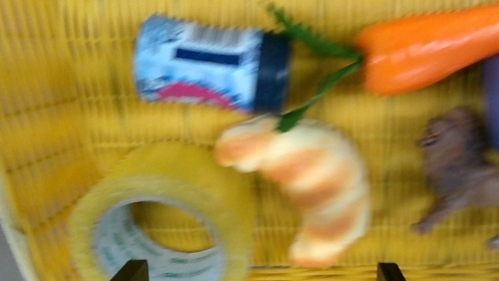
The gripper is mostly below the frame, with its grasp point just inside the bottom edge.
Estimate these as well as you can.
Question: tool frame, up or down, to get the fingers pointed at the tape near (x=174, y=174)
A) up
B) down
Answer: A

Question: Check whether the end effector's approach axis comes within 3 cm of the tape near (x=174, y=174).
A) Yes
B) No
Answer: B

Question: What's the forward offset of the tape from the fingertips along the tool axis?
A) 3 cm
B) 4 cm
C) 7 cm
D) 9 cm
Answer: C

